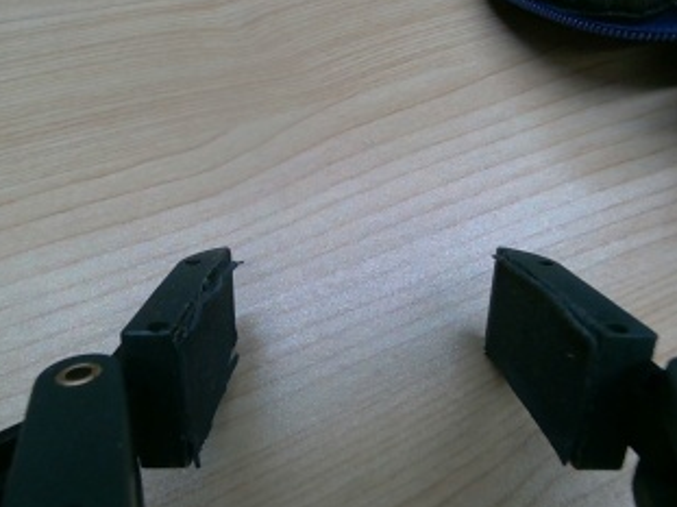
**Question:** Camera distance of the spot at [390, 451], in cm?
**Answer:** Roughly 9.7 cm from the viewpoint.

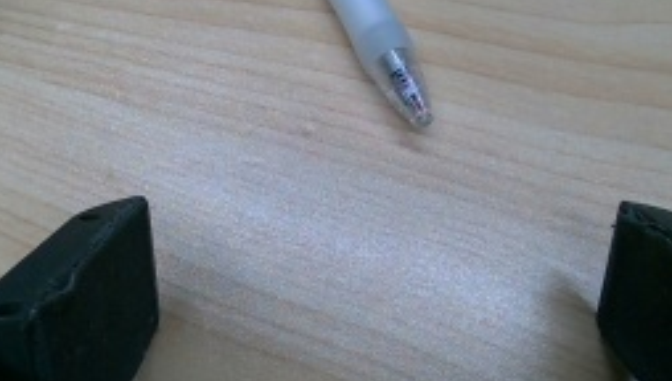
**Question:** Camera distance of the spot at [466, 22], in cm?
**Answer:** Roughly 13.7 cm from the viewpoint.

